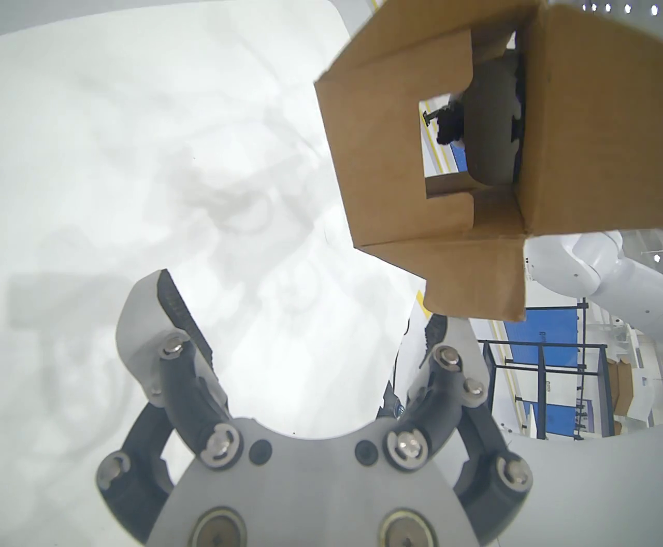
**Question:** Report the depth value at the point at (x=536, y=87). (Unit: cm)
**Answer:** approximately 7.4 centimeters

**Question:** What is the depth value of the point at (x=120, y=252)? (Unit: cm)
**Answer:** approximately 18.1 centimeters

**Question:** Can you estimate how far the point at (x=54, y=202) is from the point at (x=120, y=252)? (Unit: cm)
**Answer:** approximately 5.0 centimeters

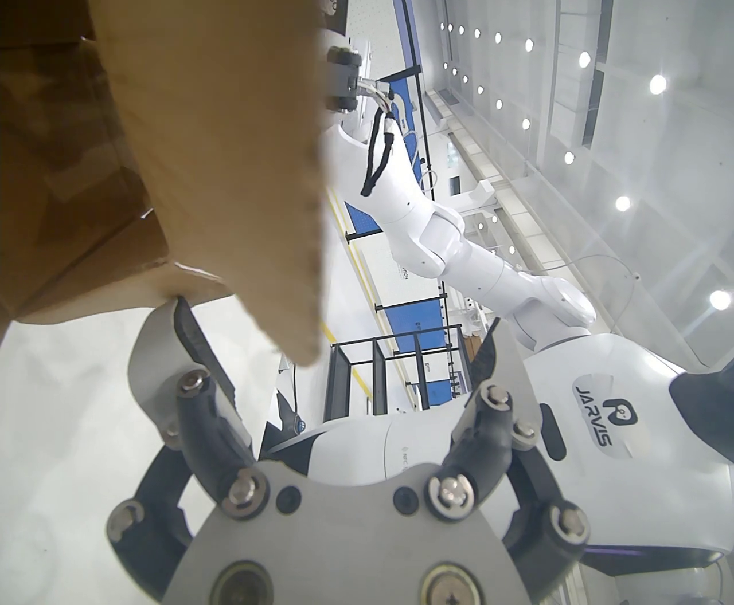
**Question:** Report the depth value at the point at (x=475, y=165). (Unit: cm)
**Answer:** approximately 568.0 centimeters

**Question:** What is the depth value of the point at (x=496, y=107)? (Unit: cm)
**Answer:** approximately 536.1 centimeters

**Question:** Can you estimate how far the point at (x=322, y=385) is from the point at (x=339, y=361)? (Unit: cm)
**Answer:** approximately 31.8 centimeters

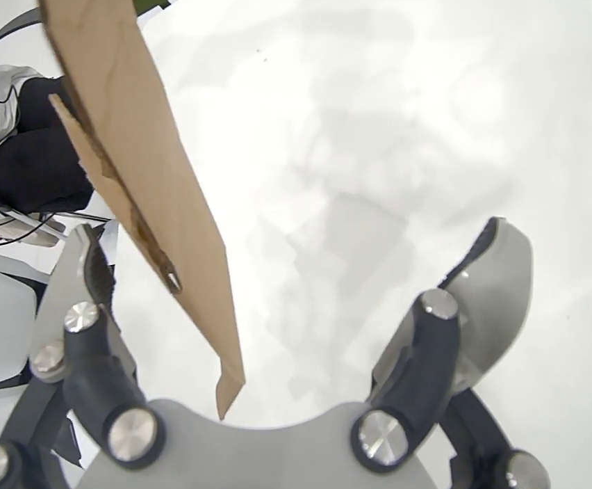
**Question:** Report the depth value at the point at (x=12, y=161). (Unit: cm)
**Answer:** approximately 63.2 centimeters

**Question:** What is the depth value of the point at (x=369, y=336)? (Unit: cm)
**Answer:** approximately 28.9 centimeters

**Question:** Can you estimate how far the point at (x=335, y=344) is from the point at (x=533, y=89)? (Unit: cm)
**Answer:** approximately 27.1 centimeters

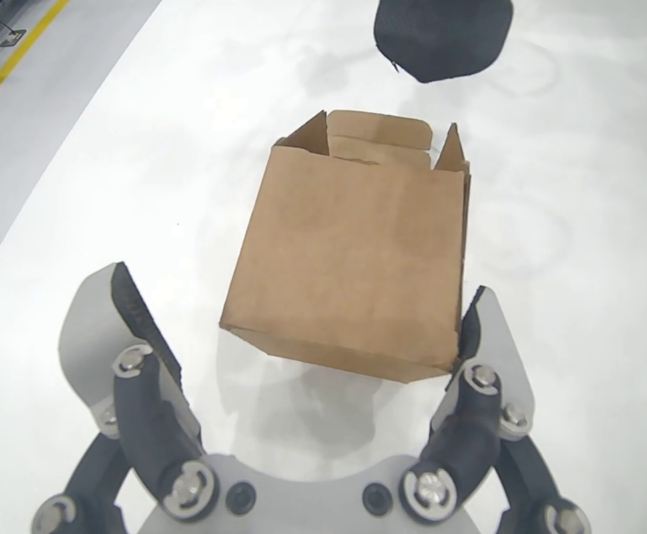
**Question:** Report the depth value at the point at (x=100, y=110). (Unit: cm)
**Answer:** approximately 26.2 centimeters

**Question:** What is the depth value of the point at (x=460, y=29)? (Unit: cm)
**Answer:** approximately 9.5 centimeters

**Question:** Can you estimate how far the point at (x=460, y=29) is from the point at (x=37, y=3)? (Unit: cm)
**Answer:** approximately 250.9 centimeters

